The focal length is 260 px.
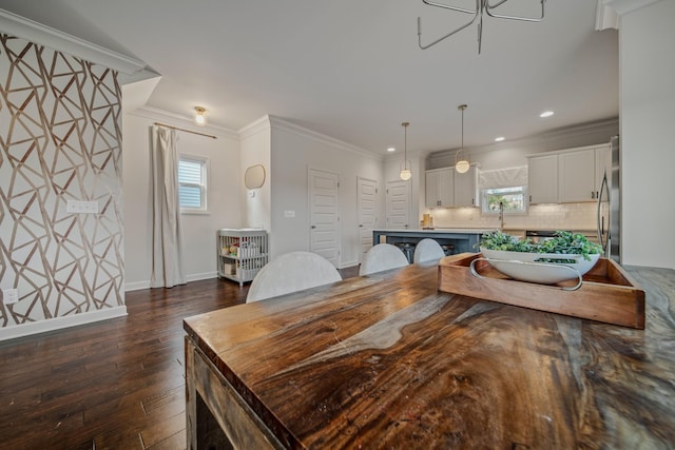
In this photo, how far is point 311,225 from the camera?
189 inches

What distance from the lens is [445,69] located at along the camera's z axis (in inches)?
113

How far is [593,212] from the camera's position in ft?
14.7

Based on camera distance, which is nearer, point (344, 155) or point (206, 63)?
point (206, 63)

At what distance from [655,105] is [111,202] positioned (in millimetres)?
4490

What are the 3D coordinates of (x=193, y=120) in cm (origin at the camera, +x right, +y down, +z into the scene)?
(-232, -168, 418)

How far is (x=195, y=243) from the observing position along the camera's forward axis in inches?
169

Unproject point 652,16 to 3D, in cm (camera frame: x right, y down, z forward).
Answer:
(201, -133, 166)

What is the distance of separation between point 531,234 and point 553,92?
250 centimetres

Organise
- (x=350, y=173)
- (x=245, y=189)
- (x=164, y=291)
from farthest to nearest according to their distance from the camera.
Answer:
(x=350, y=173), (x=245, y=189), (x=164, y=291)

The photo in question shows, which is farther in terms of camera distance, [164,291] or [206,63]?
[164,291]

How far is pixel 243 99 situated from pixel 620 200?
3.98 m

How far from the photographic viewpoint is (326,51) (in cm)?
258

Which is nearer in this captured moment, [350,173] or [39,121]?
[39,121]

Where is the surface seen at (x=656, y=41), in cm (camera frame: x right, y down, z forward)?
(201, -116, 164)

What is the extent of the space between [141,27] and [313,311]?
9.74ft

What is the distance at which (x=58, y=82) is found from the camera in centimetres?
241

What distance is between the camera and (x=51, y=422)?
1292 millimetres

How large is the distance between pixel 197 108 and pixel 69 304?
2802mm

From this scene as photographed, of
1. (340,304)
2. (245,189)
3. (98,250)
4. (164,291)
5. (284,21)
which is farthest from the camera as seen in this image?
(245,189)

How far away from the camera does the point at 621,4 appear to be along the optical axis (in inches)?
68.0

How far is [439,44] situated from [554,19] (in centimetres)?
90

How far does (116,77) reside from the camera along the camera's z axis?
2750 millimetres
